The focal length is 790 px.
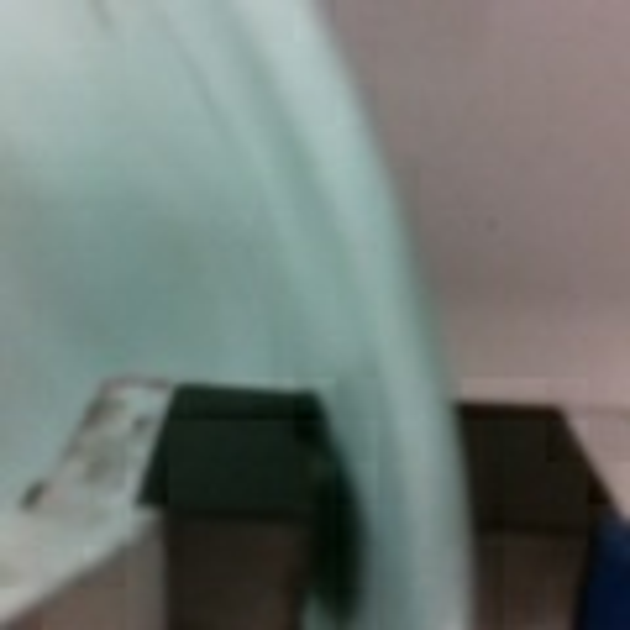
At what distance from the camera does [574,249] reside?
0.306 ft

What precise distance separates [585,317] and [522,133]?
0.080 feet

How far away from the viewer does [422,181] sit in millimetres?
89

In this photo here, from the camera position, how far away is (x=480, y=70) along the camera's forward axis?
0.084 m

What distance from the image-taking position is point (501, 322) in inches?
3.83

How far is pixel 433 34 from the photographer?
0.270ft

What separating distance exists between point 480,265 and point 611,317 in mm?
18

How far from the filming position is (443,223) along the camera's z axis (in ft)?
0.299

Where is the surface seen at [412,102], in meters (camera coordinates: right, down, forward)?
(0.008, -0.025, 0.085)

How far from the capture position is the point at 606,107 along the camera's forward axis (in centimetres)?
8.6

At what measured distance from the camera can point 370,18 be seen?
8.2 cm

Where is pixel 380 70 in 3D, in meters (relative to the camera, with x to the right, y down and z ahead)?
(0.004, -0.028, 0.083)

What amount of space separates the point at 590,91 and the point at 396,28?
22 millimetres

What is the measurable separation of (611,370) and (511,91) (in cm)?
3.8

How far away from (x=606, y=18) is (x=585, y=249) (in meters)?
0.025

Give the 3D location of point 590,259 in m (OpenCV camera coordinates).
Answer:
(0.029, -0.009, 0.094)

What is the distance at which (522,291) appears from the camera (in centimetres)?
9.6
